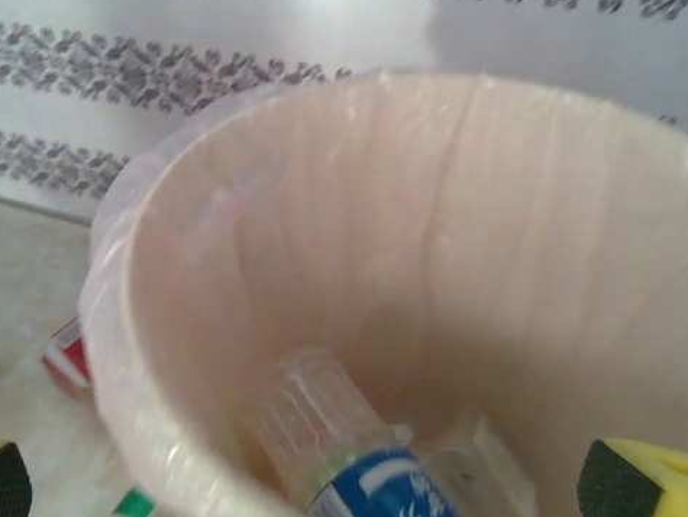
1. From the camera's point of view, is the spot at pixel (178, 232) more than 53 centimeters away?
nope
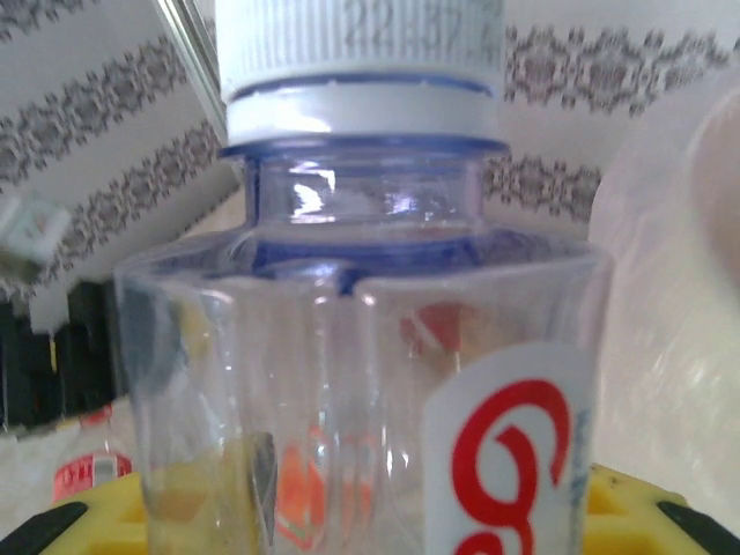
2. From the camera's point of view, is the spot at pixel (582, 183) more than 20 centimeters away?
yep
